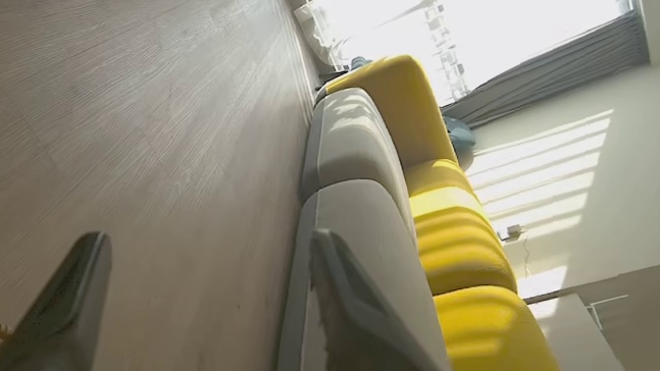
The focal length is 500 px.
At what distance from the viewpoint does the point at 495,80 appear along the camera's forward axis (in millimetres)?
4181

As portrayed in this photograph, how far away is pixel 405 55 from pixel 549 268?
1.439m

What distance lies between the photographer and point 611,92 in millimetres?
4015

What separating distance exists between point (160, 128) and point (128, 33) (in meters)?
0.259

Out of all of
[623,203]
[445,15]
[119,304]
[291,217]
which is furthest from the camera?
[445,15]

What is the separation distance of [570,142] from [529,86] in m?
0.799

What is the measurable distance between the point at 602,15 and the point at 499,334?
10.244 ft

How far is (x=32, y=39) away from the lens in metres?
0.786

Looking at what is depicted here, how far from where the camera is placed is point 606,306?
8.062 feet

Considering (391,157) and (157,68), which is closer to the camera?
(157,68)

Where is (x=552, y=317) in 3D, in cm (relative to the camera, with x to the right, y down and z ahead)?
(90.7, 55.4, 229.5)

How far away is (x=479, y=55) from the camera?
4.136 m

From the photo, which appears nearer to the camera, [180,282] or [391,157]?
[180,282]

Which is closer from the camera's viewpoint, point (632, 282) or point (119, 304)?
point (119, 304)

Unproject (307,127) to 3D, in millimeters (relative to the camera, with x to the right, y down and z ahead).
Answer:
(-133, -317, 2788)

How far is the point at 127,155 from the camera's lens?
952 millimetres

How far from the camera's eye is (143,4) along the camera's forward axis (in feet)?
4.246

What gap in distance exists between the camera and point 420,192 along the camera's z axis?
2.896 metres

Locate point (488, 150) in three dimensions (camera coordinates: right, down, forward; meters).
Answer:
(1.093, -0.249, 3.856)

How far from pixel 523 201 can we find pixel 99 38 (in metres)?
2.690

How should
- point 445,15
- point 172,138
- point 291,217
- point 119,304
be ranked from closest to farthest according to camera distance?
point 119,304 → point 172,138 → point 291,217 → point 445,15

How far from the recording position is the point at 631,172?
306.5 cm

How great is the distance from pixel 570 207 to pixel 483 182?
621 mm
